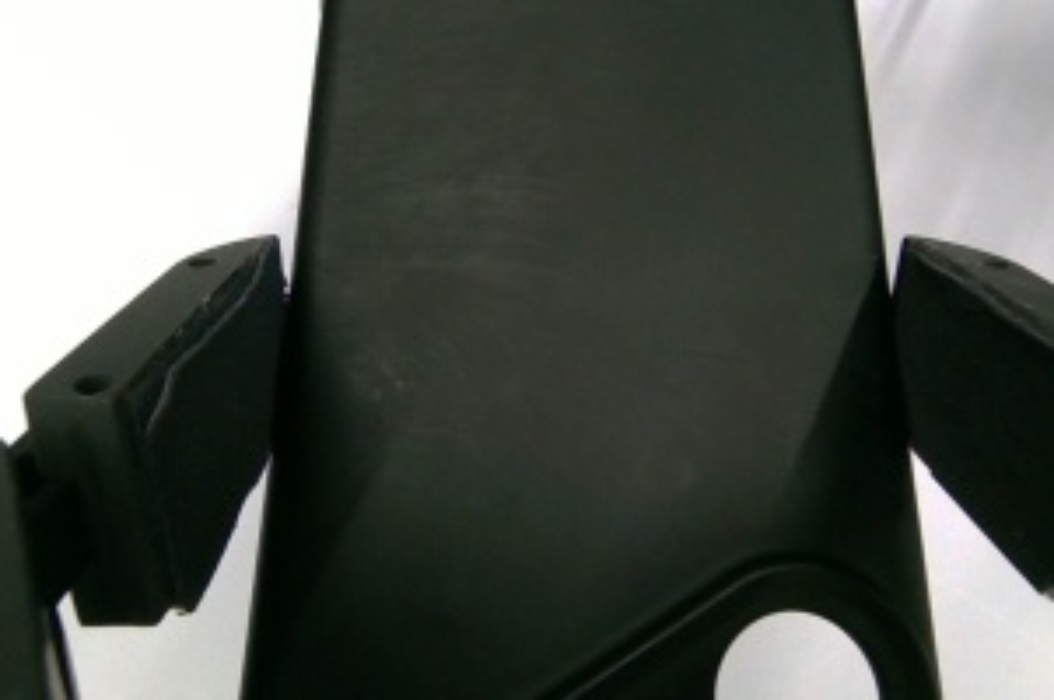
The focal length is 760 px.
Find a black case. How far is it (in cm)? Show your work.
Location: (593, 456)
Endpoints: (295, 281), (884, 281)
Size in pixels = 884 − 295 = 589 px
Physical size ≈ 6.9 cm
Depth = focal length × physical size / size in pixels = 760 × 6.9 / 589 = 8.9 cm
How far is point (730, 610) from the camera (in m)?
0.083
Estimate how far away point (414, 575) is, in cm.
7.9
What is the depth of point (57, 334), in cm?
21.6
